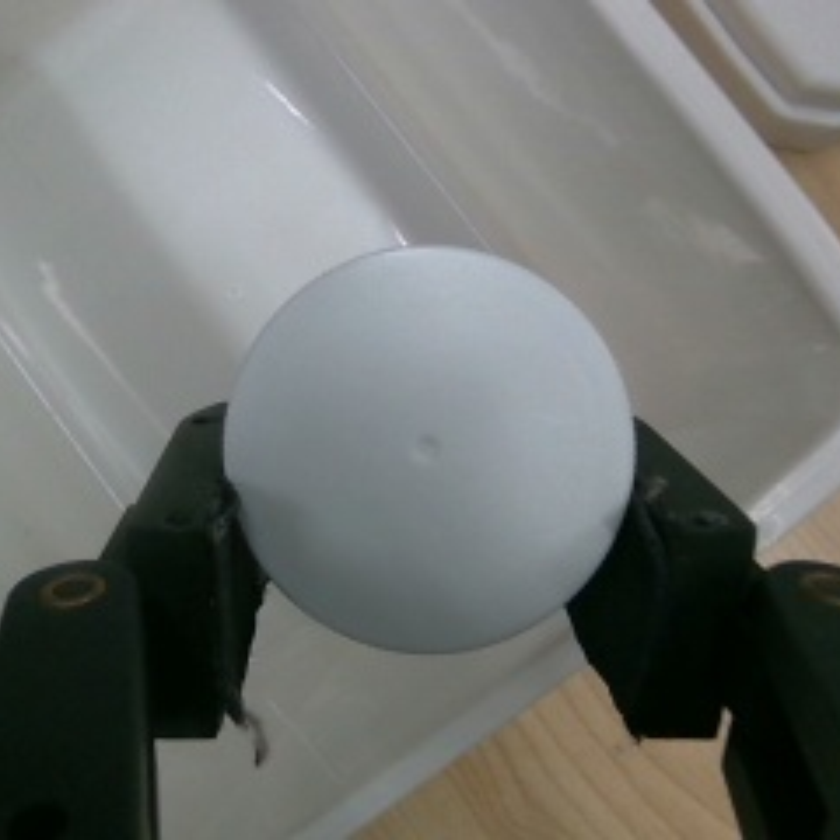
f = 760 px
Operator: Before the grasp: does the white ball at (432,428) fit within a 0.093 metres grip aperture? Answer yes or no.
Robot: Yes.
